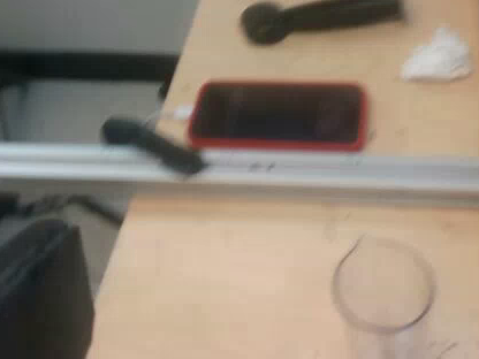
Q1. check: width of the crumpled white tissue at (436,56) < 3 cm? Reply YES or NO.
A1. NO.

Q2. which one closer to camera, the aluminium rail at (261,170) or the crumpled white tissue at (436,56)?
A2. The aluminium rail.

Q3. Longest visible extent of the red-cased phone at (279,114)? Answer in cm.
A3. 15.1 cm.

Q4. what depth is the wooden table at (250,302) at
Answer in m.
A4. 0.487 m.

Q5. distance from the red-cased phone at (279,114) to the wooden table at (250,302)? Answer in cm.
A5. 16.5 cm.

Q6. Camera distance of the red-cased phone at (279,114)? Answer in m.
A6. 0.589 m.

